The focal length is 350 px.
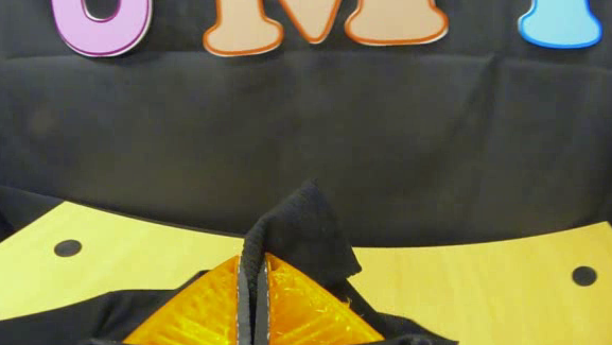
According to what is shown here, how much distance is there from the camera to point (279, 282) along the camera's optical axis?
0.121 m

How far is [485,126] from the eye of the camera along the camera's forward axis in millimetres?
485

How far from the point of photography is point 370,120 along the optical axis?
1.653ft

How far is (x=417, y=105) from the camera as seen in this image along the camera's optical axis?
486mm

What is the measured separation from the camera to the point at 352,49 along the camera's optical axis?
0.459m

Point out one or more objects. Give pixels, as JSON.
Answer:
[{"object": "sleeve", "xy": [303, 230]}]

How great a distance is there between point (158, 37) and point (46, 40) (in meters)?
0.271

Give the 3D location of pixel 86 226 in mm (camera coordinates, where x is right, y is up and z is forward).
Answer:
(-388, -125, 539)

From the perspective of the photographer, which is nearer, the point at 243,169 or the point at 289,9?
the point at 289,9

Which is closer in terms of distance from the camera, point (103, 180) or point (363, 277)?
point (363, 277)

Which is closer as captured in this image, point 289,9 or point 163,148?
point 289,9

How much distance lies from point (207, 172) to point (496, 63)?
0.505 metres

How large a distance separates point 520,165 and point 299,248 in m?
0.487

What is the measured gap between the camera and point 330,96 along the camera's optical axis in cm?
49.4

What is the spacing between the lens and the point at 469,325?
36.8cm

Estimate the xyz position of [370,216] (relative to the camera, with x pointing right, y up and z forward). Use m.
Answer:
(0.109, -0.082, 0.575)

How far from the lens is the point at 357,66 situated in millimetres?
470

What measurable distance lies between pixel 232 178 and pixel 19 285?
0.405m
